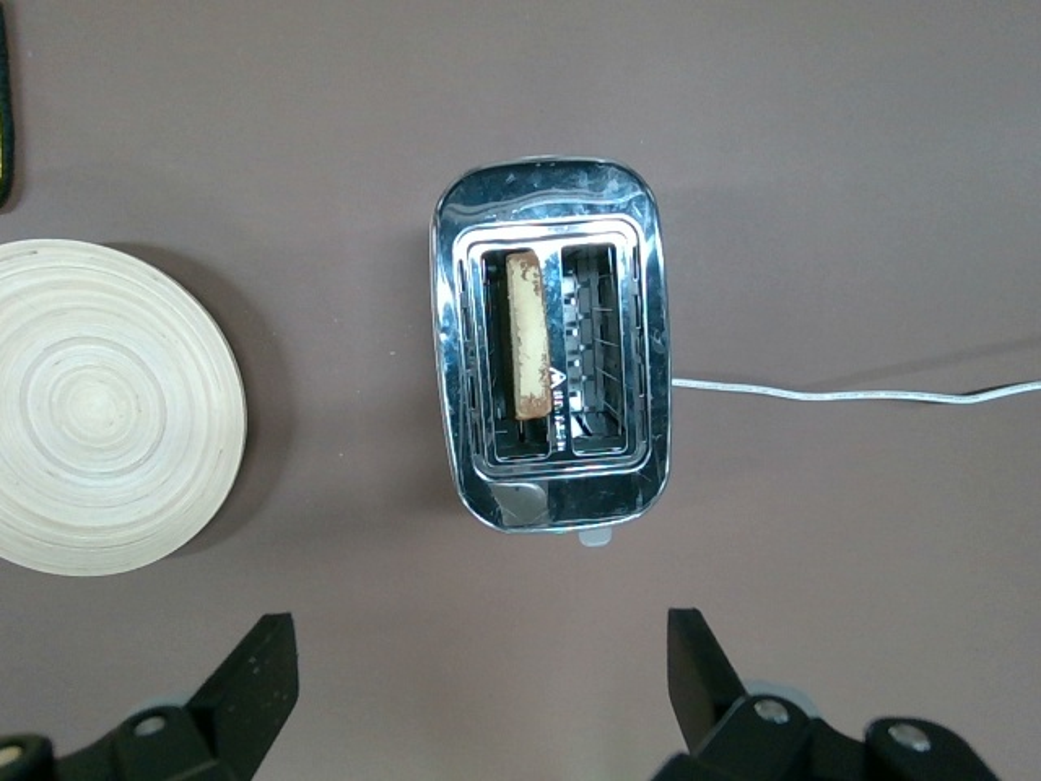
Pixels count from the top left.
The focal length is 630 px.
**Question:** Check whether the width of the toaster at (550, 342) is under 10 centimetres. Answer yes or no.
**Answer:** No

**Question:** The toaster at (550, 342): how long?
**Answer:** 24.7 centimetres

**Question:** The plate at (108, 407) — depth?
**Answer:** 58.1 centimetres

